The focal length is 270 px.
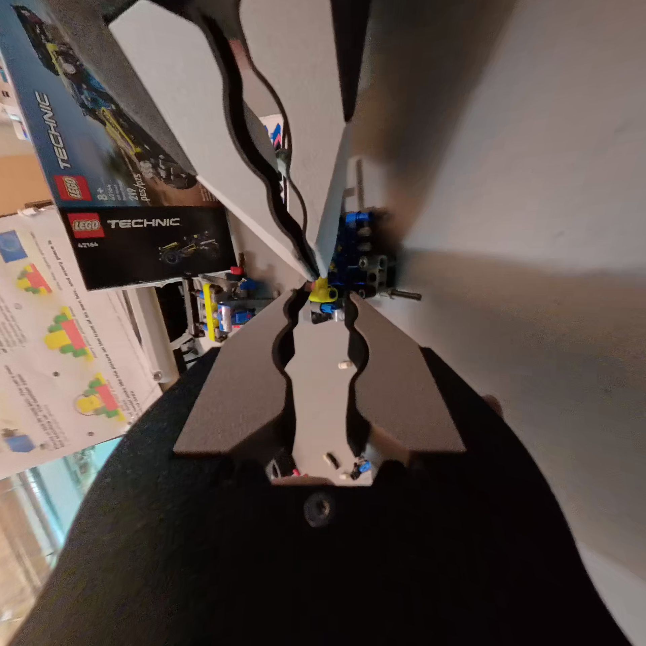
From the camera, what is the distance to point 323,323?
8.74 inches

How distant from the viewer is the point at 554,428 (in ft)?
0.378

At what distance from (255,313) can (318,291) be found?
14.1cm

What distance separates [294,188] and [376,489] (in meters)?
0.099

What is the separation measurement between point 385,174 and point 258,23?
0.087 m

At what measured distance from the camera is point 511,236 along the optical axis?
10.9 cm

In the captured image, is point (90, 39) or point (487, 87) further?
point (487, 87)

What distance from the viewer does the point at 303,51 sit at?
7.8cm

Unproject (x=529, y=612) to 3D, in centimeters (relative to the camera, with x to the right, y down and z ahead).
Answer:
(3.0, 4.2, 3.9)

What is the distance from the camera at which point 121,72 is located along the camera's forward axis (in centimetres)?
8.2

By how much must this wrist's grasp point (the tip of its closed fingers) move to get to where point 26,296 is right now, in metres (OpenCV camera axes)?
(-0.340, -0.016, 0.157)

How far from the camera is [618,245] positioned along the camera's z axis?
8.8 cm

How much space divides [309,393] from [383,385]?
199 mm

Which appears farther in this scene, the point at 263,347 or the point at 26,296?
the point at 26,296

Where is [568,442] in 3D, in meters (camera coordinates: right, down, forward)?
(0.102, 0.050, 0.113)

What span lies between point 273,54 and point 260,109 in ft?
0.545

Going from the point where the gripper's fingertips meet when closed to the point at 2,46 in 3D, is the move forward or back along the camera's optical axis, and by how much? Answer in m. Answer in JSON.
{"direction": "forward", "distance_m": 0.052}

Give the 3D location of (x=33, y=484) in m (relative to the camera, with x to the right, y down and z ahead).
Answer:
(-4.875, 2.719, 4.559)

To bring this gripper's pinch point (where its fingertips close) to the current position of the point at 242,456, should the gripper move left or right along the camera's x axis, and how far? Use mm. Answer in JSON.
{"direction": "left", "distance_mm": 19}

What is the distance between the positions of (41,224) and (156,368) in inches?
7.94

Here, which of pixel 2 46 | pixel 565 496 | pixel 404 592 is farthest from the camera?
pixel 2 46

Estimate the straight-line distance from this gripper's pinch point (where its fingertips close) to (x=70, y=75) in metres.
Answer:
0.295

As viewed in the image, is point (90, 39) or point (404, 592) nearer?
point (404, 592)

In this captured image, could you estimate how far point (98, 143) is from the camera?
23.5 centimetres

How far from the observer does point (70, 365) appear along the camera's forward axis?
330 millimetres

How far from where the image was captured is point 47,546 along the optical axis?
488.1cm

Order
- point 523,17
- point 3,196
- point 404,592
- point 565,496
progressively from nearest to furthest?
point 404,592 → point 523,17 → point 565,496 → point 3,196
